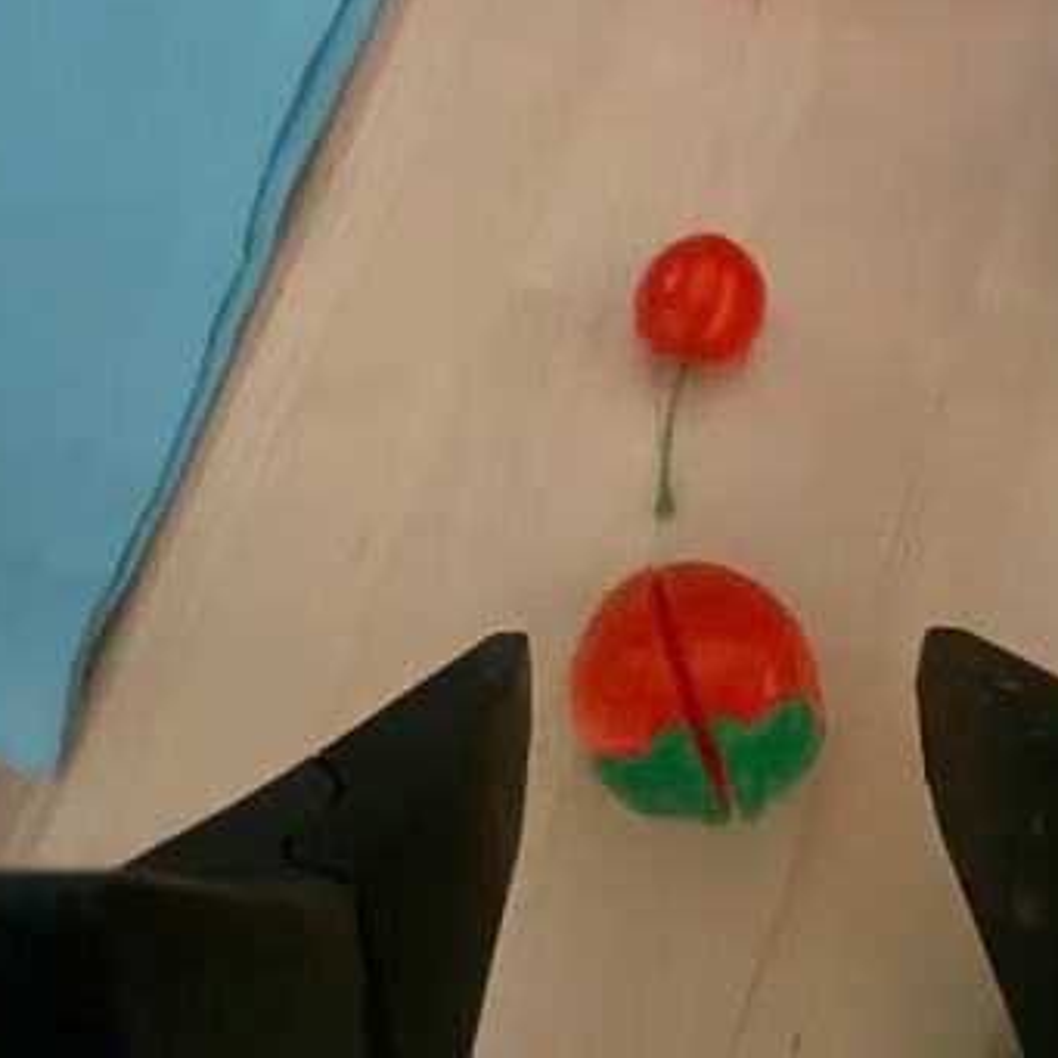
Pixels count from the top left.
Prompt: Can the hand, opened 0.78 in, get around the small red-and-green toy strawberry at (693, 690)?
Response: nope

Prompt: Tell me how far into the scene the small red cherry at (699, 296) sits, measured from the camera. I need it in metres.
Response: about 0.191 m

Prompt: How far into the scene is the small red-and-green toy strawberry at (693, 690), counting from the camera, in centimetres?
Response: about 15.8 cm

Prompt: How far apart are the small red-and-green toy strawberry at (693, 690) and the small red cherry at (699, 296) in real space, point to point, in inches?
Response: about 3.0 in

